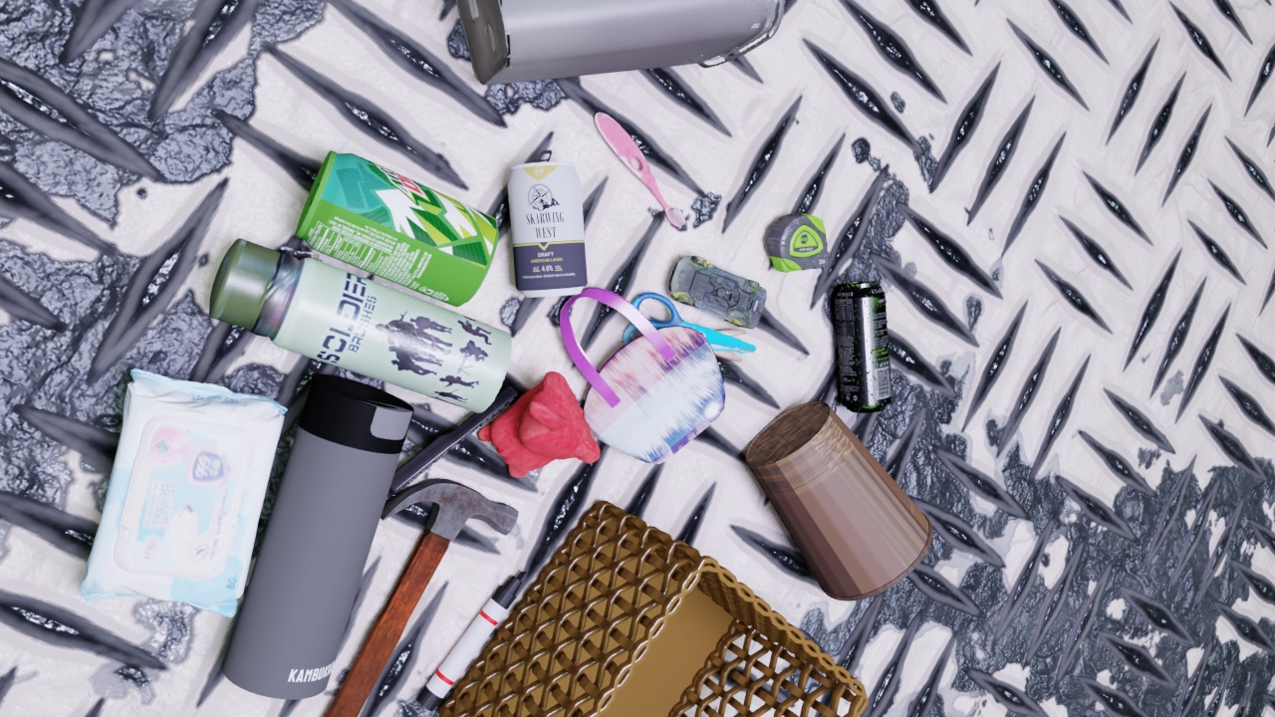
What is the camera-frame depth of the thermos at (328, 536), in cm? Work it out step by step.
Opposite edges: (367, 385), (271, 698)
Actual span parallel to the image plane ≈ 26.2 cm
Span in pixels = √((367 − 271)² + (698 − 385)²) = 327 px
Focal length ≈ 910 px
Depth = focal length × actual span / span in pixels = 910 × 26.2 / 327 = 72.9 cm
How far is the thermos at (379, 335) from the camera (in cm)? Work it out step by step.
Opposite edges: (215, 276), (504, 378)
Actual span parallel to the image plane ≈ 25.0 cm
Span in pixels = √((504 − 215)² + (378 − 276)²) = 306 px
Depth = focal length × actual span / span in pixels = 910 × 25.0 / 306 = 74.3 cm
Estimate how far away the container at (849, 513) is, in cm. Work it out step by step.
Opposite edges: (765, 426), (900, 581)
Actual span parallel to the image plane ≈ 21.0 cm
Span in pixels = √((900 − 765)² + (581 − 426)²) = 206 px
Depth = focal length × actual span / span in pixels = 910 × 21.0 / 206 = 92.8 cm
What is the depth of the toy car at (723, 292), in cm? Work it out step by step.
Opposite edges: (671, 272), (763, 311)
Actual span parallel to the image plane ≈ 9.8 cm
Span in pixels = √((763 − 671)² + (311 − 272)²) = 100 px
Depth = focal length × actual span / span in pixels = 910 × 9.8 / 100 = 89.2 cm
